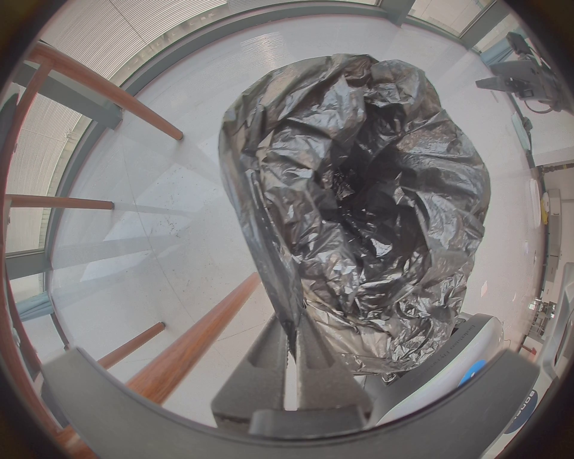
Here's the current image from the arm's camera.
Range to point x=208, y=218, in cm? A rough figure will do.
approximately 34 centimeters
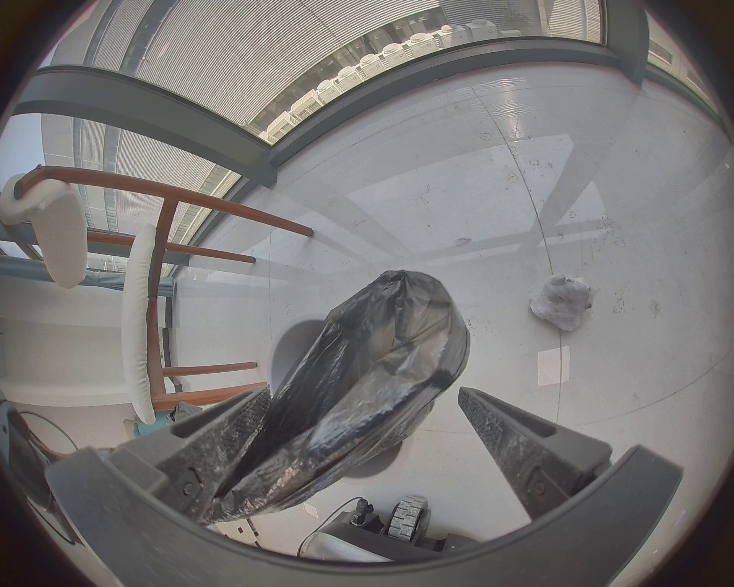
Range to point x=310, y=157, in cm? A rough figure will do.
approximately 63 centimeters
